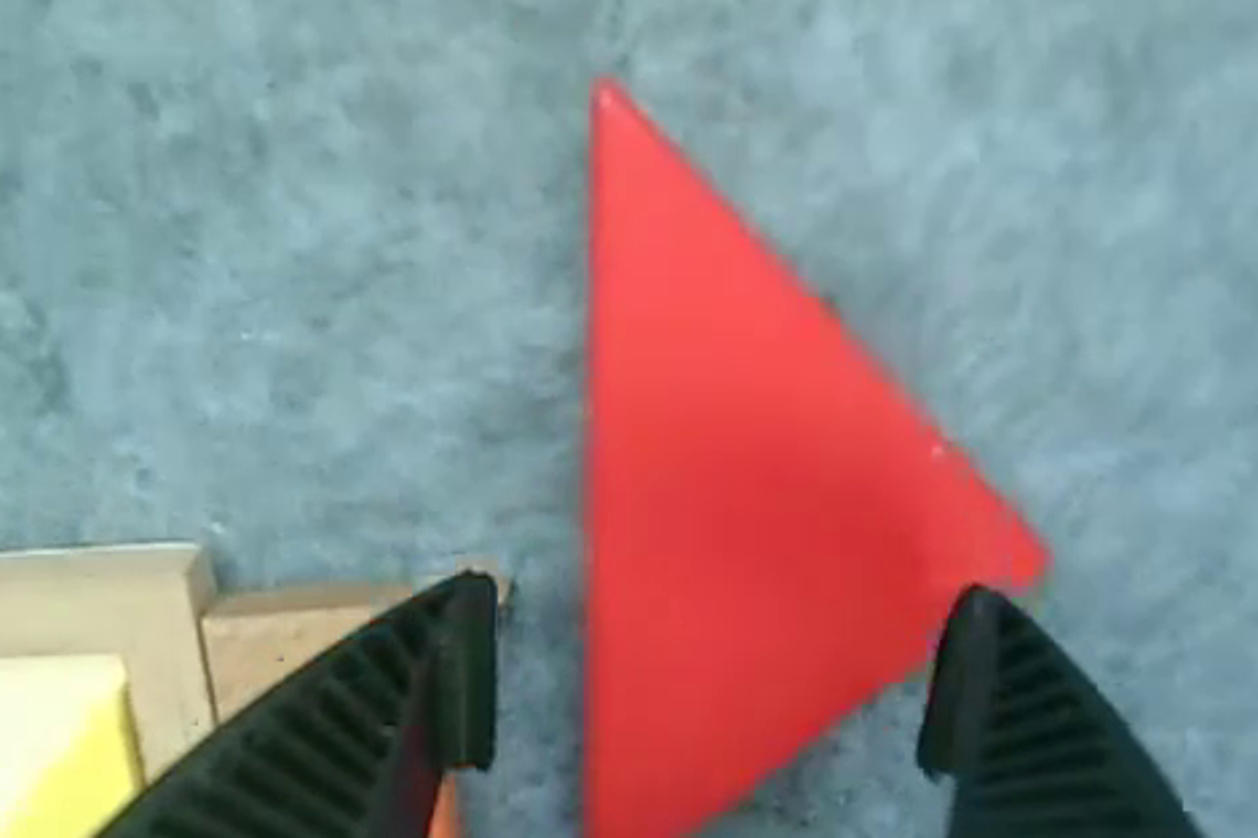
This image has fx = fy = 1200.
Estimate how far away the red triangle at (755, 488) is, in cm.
12.8
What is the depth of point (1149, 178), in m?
0.13
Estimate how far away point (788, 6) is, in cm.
12.3
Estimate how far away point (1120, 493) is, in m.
0.13
